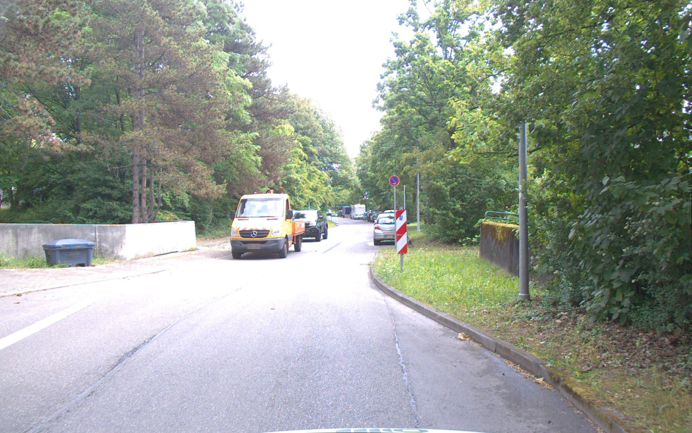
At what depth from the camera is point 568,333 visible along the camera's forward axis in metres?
6.68

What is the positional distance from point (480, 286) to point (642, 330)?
4.52m

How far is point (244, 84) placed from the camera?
31.6 m

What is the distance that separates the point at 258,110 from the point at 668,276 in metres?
33.2

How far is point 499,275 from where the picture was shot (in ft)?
41.2

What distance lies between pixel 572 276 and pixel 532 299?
0.91 meters

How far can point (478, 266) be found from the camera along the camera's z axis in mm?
13842

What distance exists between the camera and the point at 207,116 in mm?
23990

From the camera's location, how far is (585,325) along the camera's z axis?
676cm

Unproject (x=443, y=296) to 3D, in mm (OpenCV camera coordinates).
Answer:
(1563, 1351, 9960)

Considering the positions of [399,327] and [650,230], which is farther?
[399,327]

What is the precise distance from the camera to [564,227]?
8.48m

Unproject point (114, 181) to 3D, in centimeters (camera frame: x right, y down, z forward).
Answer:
(-1149, -146, 2824)

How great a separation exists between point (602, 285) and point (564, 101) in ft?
6.95

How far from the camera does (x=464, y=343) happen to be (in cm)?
696

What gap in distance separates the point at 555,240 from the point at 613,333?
1841 mm

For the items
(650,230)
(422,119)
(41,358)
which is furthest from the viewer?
(422,119)

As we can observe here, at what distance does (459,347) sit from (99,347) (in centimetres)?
421

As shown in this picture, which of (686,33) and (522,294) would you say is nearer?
(686,33)

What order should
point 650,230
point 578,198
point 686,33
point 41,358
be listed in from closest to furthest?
1. point 686,33
2. point 650,230
3. point 41,358
4. point 578,198

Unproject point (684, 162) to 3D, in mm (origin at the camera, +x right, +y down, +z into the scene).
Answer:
(3851, -558, 6728)

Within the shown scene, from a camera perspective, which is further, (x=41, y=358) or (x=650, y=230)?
(x=41, y=358)

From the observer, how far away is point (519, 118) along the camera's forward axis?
7.14 m
